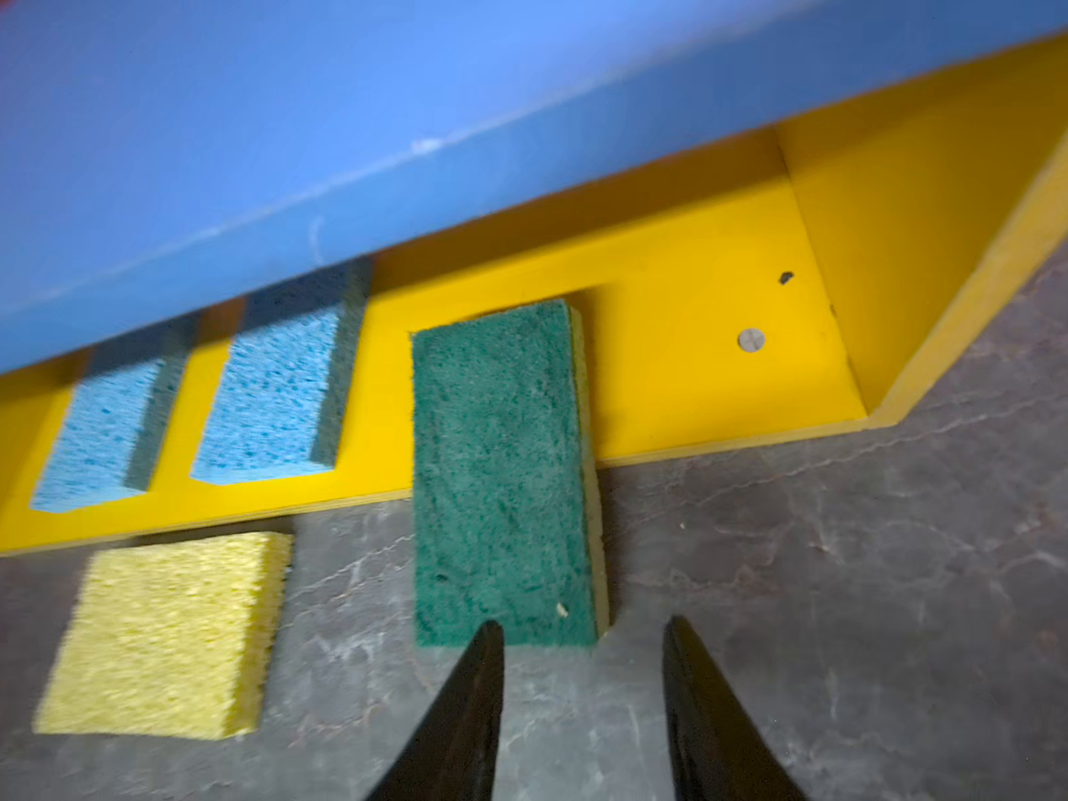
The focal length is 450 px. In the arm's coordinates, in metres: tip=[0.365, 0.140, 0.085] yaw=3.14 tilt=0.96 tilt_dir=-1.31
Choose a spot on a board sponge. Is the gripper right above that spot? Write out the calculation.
Board sponge: at (506, 482)
Where the gripper would land: (644, 634)
Gap right in the picture ≈ -0.042 m
Gap up in the picture ≈ 0.049 m
Picture right, in the arm's axes = (cos(yaw), sin(yaw)) = (cos(3.14), sin(3.14)) = (-1.000, 0.002)
Picture up, in the arm's axes = (-sin(yaw), cos(yaw)) = (-0.002, -1.000)
Move = gap right * picture right + gap up * picture up = -0.042 * (-1.000, 0.002) + 0.049 * (-0.002, -1.000) = (0.042, -0.049) m
Target = tip + move = (0.365, 0.140) + (0.042, -0.049) = (0.407, 0.091) m
Distance to move = sqrt(0.042^2 + (-0.049)^2) = 0.065 m
Lined up (within 0.02 m)? 0.065 >= 0.02, so no
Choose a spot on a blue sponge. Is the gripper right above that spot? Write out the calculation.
Blue sponge: at (270, 435)
Where the gripper would land: (644, 634)
Gap right in the picture ≈ -0.167 m
Gap up in the picture ≈ 0.080 m
Picture right, in the arm's axes = (cos(yaw), sin(yaw)) = (cos(3.14), sin(3.14)) = (-1.000, 0.002)
Picture up, in the arm's axes = (-sin(yaw), cos(yaw)) = (-0.002, -1.000)
Move = gap right * picture right + gap up * picture up = -0.167 * (-1.000, 0.002) + 0.080 * (-0.002, -1.000) = (0.167, -0.080) m
Target = tip + move = (0.365, 0.140) + (0.167, -0.080) = (0.532, 0.060) m
Distance to move = sqrt(0.167^2 + (-0.080)^2) = 0.185 m
Lined up (within 0.02 m)? 0.185 >= 0.02, so no
